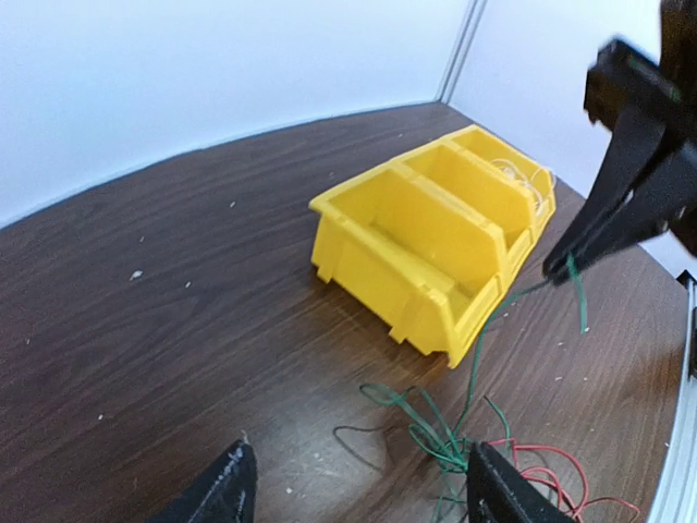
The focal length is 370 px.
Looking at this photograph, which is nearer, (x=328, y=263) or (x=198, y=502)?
(x=198, y=502)

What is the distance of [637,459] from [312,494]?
1.118 ft

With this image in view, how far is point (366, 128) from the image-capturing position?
60.1 centimetres

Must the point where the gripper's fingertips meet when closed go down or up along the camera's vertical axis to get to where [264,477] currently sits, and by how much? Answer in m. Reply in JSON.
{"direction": "down", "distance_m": 0.091}

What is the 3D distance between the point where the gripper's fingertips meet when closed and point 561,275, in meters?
0.105

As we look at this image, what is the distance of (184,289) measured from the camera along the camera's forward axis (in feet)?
1.022

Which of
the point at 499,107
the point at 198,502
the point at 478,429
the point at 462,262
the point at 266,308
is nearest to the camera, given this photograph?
the point at 198,502

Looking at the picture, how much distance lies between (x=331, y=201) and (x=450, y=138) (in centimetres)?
24.0

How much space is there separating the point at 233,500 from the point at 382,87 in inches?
29.33

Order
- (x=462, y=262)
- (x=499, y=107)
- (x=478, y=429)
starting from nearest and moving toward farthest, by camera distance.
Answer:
1. (x=478, y=429)
2. (x=462, y=262)
3. (x=499, y=107)

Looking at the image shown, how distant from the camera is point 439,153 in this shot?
454mm

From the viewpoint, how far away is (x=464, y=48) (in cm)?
72.6

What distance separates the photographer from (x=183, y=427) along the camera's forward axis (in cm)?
23.3

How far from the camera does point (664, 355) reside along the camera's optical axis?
39.4cm

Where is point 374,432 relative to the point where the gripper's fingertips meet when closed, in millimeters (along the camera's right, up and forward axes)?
(11, -70, 173)

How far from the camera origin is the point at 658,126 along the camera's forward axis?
4.04 inches

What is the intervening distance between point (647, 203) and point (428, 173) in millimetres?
377

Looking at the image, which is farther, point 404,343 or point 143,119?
point 143,119

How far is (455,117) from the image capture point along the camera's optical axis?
2.440ft

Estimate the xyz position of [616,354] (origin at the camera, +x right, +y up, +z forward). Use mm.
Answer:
(325, -103, 375)

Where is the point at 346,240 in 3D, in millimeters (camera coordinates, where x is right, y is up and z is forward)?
(-10, 27, 311)

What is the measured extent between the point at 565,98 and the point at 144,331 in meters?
0.825

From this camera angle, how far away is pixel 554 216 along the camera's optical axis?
0.557 metres

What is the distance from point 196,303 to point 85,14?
0.343m

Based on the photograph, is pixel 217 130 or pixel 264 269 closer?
pixel 264 269

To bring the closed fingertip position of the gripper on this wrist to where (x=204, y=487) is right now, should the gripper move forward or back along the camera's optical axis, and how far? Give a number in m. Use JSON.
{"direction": "back", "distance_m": 0.027}

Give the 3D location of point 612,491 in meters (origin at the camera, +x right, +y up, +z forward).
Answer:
(0.247, -0.213, 0.253)
